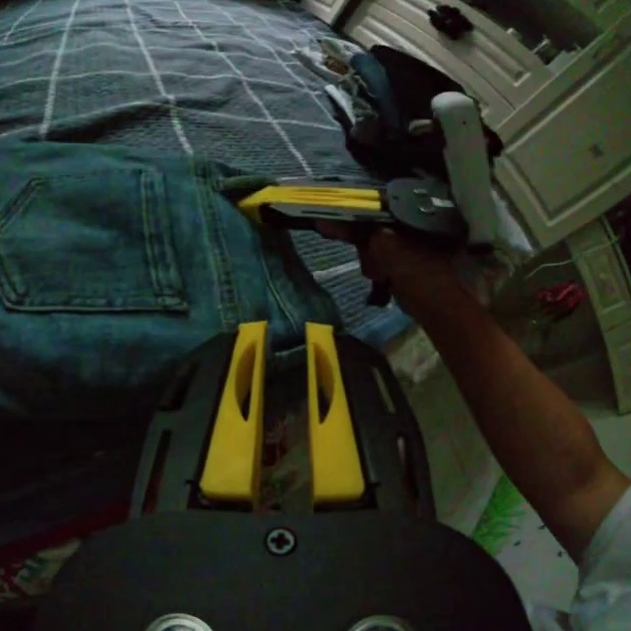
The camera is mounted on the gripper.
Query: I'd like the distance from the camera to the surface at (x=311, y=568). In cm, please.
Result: 4.0 centimeters
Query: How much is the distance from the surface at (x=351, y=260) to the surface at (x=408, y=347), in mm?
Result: 153 millimeters
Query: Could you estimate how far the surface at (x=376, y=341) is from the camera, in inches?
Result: 14.0 inches
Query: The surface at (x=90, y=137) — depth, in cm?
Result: 24.5 centimeters
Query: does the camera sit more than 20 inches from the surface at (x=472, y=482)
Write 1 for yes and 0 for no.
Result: 1
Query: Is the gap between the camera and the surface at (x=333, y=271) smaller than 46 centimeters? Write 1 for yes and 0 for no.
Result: 1
